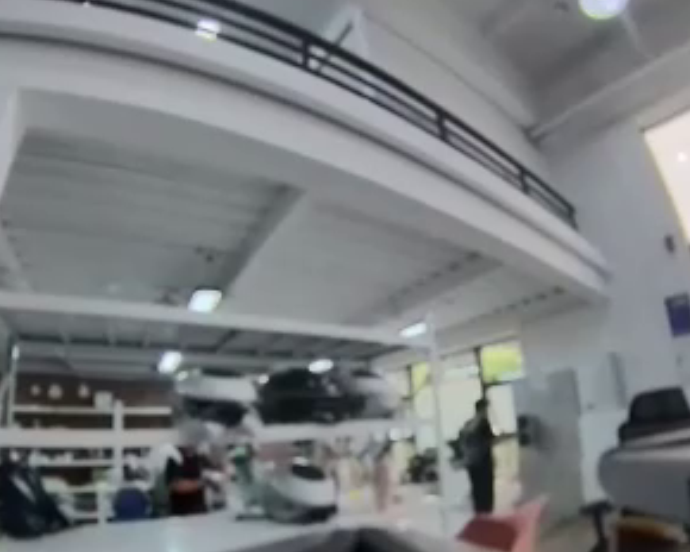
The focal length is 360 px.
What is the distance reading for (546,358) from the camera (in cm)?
414.4

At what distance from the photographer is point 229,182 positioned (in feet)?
7.038

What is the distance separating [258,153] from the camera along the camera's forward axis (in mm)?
1588

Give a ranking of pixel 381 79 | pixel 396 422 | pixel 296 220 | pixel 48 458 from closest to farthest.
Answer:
1. pixel 396 422
2. pixel 296 220
3. pixel 381 79
4. pixel 48 458

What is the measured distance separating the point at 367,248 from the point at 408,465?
445.0 centimetres

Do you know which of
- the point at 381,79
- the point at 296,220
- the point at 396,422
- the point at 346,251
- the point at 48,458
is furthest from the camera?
the point at 48,458

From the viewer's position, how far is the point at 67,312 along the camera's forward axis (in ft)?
3.210

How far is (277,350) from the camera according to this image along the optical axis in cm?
191.2

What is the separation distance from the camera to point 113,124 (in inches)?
51.24

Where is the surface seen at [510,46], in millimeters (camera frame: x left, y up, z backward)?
(-2168, 3204, -4394)

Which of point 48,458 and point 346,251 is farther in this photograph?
point 48,458

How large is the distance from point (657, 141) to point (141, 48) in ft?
17.485

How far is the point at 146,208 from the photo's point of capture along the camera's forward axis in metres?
2.209

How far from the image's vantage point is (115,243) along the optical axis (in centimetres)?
246.9

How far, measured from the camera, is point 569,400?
3456mm

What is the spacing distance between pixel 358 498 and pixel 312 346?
866 mm

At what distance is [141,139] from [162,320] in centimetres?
80.3

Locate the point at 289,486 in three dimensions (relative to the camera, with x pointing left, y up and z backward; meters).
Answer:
(0.239, -0.859, -1.295)

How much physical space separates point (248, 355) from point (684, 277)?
14.417 ft

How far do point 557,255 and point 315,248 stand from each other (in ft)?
6.965

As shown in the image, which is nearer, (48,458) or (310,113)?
(310,113)

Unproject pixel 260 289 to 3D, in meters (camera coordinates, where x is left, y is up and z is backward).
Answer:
(0.825, -0.115, -3.477)

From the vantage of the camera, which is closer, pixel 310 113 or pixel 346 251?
pixel 310 113
